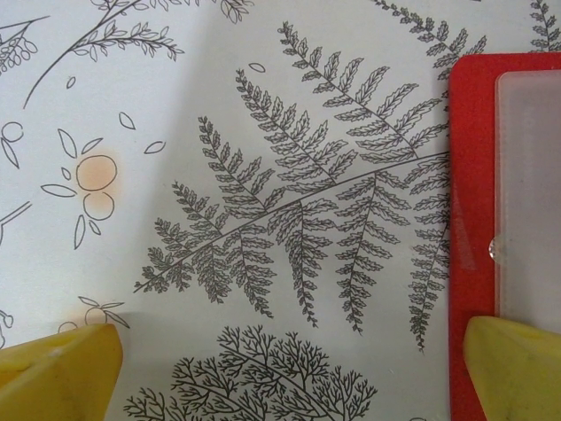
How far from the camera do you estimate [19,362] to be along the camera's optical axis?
7.2 cm

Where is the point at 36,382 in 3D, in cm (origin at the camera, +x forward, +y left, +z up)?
(6.6, 4.7, -3.3)

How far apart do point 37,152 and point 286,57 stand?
82 mm

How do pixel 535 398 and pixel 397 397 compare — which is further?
pixel 397 397

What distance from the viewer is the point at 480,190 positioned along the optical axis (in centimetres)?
9.6

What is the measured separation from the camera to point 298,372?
9.7 cm

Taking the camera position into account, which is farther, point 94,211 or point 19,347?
point 94,211

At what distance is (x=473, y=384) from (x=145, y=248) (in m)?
0.099

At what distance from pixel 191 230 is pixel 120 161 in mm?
30

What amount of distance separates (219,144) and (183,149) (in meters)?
0.011

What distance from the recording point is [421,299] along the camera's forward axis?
0.096 meters

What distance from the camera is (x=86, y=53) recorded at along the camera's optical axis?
108 mm

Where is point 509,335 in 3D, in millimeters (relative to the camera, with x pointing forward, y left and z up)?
(76, -52, -28)

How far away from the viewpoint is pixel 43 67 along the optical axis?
10.8 centimetres

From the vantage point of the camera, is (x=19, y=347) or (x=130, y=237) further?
(x=130, y=237)

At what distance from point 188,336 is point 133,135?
0.204 ft

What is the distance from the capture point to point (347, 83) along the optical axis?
102 millimetres

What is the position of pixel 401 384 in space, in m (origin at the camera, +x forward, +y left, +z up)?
(0.095, -0.034, -0.049)

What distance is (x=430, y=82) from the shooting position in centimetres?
10.0

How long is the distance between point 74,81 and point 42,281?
0.062 meters

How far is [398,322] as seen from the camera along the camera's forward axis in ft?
0.316
